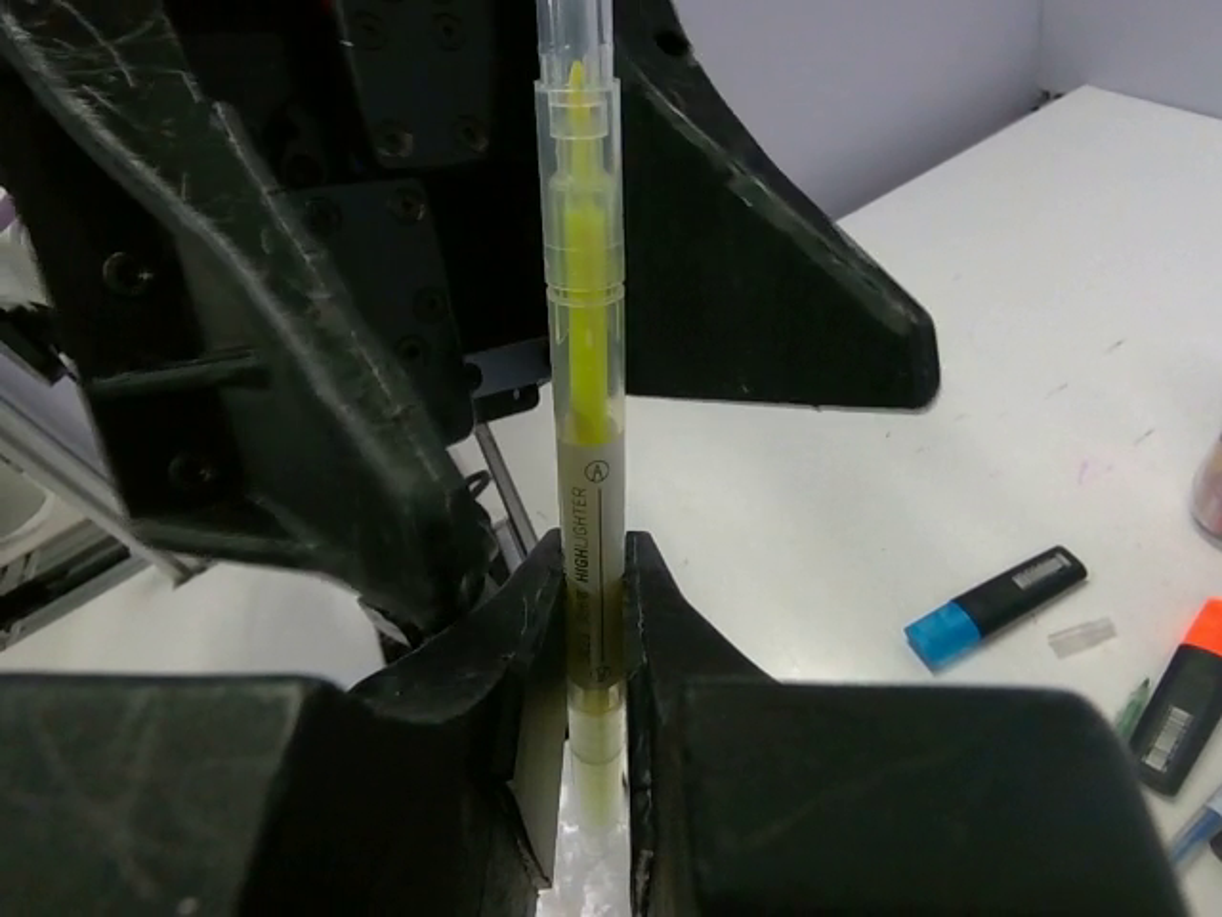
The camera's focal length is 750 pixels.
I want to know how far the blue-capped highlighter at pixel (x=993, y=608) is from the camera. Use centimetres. 42 cm
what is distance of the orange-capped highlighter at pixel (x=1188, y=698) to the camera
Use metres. 0.36 m
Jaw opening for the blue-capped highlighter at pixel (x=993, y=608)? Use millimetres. 25 mm
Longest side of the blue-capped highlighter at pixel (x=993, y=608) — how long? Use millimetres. 108 mm
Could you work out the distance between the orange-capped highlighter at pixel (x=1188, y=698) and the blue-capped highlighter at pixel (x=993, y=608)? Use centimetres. 9 cm
